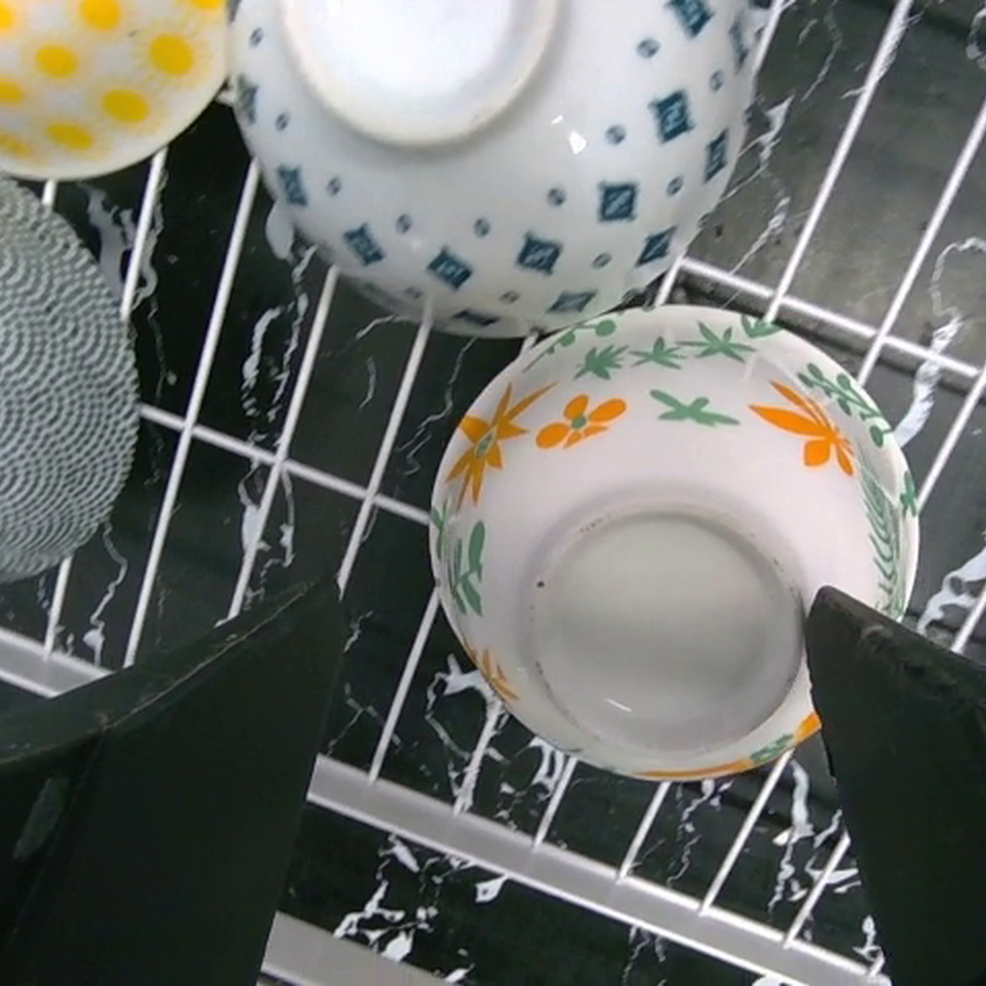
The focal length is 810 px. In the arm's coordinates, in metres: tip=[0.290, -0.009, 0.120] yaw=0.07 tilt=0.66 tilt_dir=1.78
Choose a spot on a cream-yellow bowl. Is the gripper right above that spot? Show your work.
Cream-yellow bowl: pixel (62, 85)
Spot straight below the gripper: (570, 600)
Gap right in the picture ≈ -0.116 m
Gap up in the picture ≈ 0.100 m
Picture right, in the arm's axes = (cos(yaw), sin(yaw)) = (cos(0.07), sin(0.07)) = (0.998, 0.070)
Picture up, in the arm's axes = (-sin(yaw), cos(yaw)) = (-0.070, 0.998)
Move = gap right * picture right + gap up * picture up = -0.116 * (0.998, 0.070) + 0.100 * (-0.070, 0.998) = (-0.123, 0.092) m
Goal = tip + move = (0.290, -0.009) + (-0.123, 0.092) = (0.167, 0.083) m
Distance to move = sqrt((-0.123)^2 + 0.092^2) = 0.154 m
Lined up (within 0.02 m)? 0.154 >= 0.02, so no
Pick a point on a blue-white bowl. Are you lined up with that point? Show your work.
Blue-white bowl: pixel (537, 185)
Spot straight below the gripper: (570, 600)
Gap right in the picture ≈ -0.008 m
Gap up in the picture ≈ 0.075 m
Picture right, in the arm's axes = (cos(yaw), sin(yaw)) = (cos(0.07), sin(0.07)) = (0.998, 0.070)
Picture up, in the arm's axes = (-sin(yaw), cos(yaw)) = (-0.070, 0.998)
Move = gap right * picture right + gap up * picture up = -0.008 * (0.998, 0.070) + 0.075 * (-0.070, 0.998) = (-0.013, 0.074) m
Goal = tip + move = (0.290, -0.009) + (-0.013, 0.074) = (0.277, 0.065) m
Distance to move = sqrt((-0.013)^2 + 0.074^2) = 0.075 m
Lined up (within 0.02 m)? 0.075 >= 0.02, so no
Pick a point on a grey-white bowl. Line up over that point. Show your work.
Grey-white bowl: pixel (21, 393)
Spot straight below the gripper: (570, 600)
Gap right in the picture ≈ -0.132 m
Gap up in the picture ≈ 0.034 m
Picture right, in the arm's axes = (cos(yaw), sin(yaw)) = (cos(0.07), sin(0.07)) = (0.998, 0.070)
Picture up, in the arm's axes = (-sin(yaw), cos(yaw)) = (-0.070, 0.998)
Move = gap right * picture right + gap up * picture up = -0.132 * (0.998, 0.070) + 0.034 * (-0.070, 0.998) = (-0.134, 0.025) m
Goal = tip + move = (0.290, -0.009) + (-0.134, 0.025) = (0.156, 0.016) m
Distance to move = sqrt((-0.134)^2 + 0.025^2) = 0.136 m
Already lined up (within 0.02 m)? 0.136 >= 0.02, so no
